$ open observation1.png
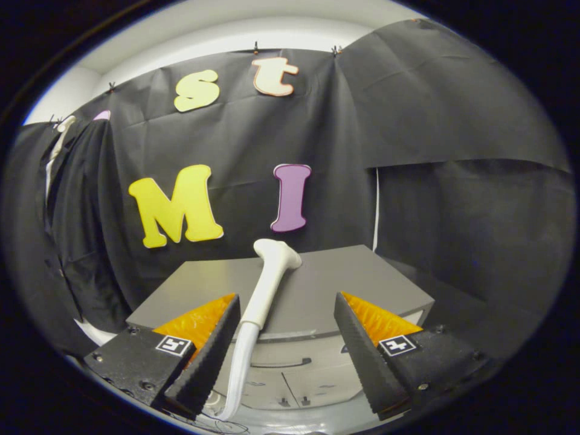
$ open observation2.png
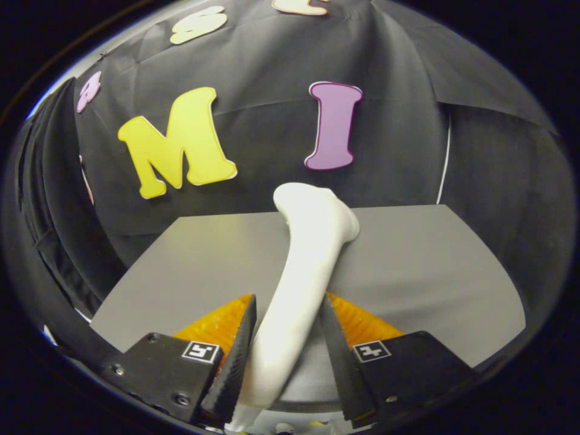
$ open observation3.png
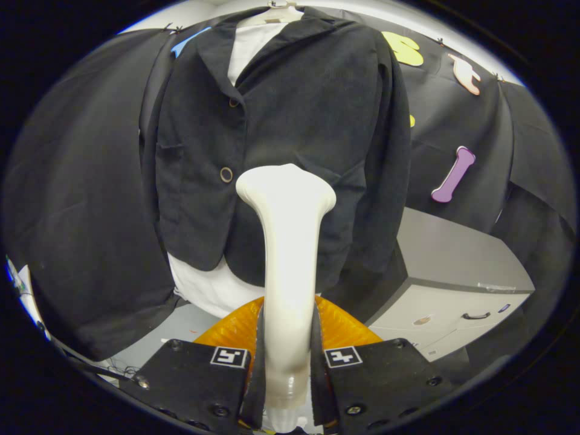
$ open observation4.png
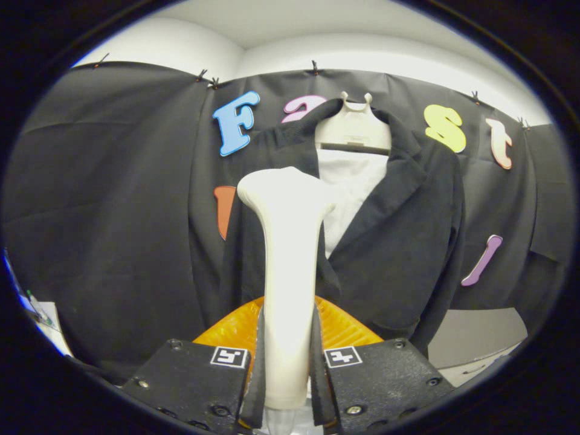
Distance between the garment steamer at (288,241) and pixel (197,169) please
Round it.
88 cm
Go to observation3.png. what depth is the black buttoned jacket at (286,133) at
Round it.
23 cm
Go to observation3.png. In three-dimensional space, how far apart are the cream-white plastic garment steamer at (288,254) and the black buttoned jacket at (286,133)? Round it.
18 cm
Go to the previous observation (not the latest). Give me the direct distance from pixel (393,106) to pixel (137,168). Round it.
101 cm
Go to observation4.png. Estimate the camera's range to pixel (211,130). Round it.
84 cm
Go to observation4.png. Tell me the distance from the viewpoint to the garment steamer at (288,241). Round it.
13 cm
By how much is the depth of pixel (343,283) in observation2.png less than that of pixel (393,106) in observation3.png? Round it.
6 cm
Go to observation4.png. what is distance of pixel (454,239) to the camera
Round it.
24 cm
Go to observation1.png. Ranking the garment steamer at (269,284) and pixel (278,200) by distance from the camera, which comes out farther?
pixel (278,200)
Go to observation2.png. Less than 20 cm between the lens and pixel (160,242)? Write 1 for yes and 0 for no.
0
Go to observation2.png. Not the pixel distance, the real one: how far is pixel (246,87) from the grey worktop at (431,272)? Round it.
54 cm
